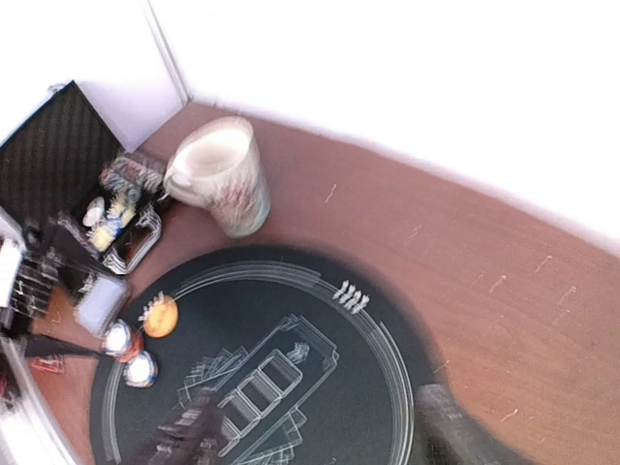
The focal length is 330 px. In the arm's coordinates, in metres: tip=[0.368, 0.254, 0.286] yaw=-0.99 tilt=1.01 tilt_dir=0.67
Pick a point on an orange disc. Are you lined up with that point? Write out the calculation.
Orange disc: pixel (162, 319)
Where the gripper would land if lowered vertically: (354, 420)
Error right in the picture ≈ -0.261 m
Error up in the picture ≈ 0.128 m
Picture right, in the arm's axes = (cos(yaw), sin(yaw)) = (cos(-0.99), sin(-0.99)) = (0.549, -0.836)
Picture up, in the arm's axes = (-sin(yaw), cos(yaw)) = (0.836, 0.549)
Move = error right × picture right + error up × picture up = -0.261 × (0.549, -0.836) + 0.128 × (0.836, 0.549) = (-0.036, 0.288) m
New position = tip + move = (0.368, 0.254) + (-0.036, 0.288) = (0.332, 0.542) m
Distance to move = √((-0.036)² + 0.288²) = 0.290 m
Lined up (within 0.02 m)? 0.290 ≥ 0.02, so no
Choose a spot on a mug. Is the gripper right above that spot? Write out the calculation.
Mug: pixel (235, 189)
Where the gripper would land if lowered vertically: (354, 420)
Error right in the picture ≈ -0.128 m
Error up in the picture ≈ 0.266 m
Picture right, in the arm's axes = (cos(yaw), sin(yaw)) = (cos(-0.99), sin(-0.99)) = (0.549, -0.836)
Picture up, in the arm's axes = (-sin(yaw), cos(yaw)) = (0.836, 0.549)
Move = error right × picture right + error up × picture up = -0.128 × (0.549, -0.836) + 0.266 × (0.836, 0.549) = (0.152, 0.253) m
New position = tip + move = (0.368, 0.254) + (0.152, 0.253) = (0.520, 0.507) m
Distance to move = √(0.152² + 0.253²) = 0.295 m
Lined up (within 0.02 m)? 0.295 ≥ 0.02, so no
